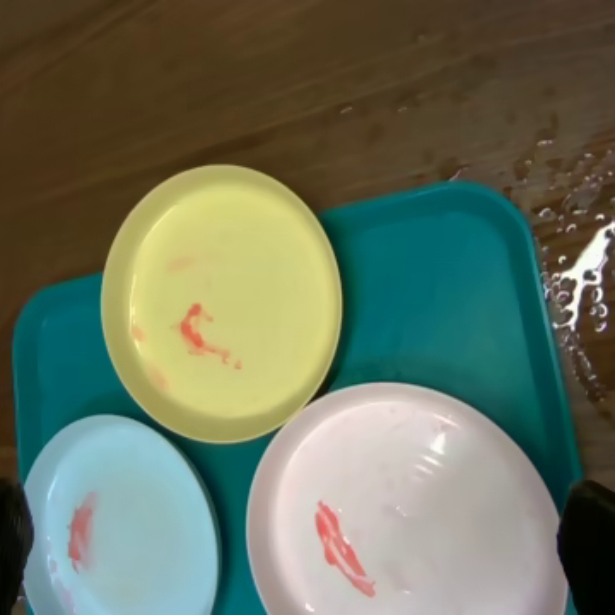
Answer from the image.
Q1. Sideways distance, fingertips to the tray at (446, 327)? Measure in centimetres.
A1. 9.2cm right, approximately.

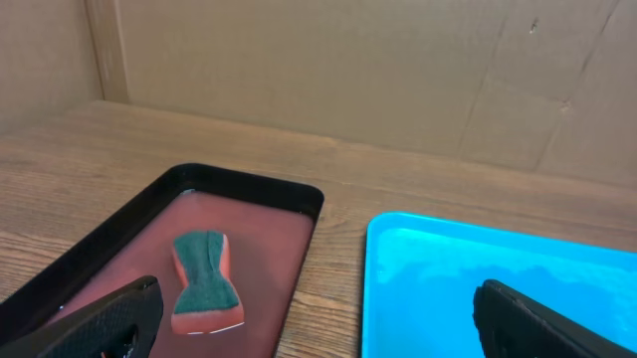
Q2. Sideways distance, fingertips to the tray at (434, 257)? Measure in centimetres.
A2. 12.7cm right, approximately.

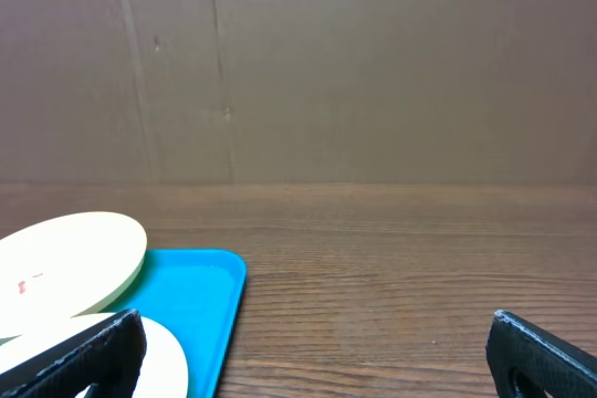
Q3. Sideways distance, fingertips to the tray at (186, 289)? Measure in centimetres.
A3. 13.8cm left, approximately.

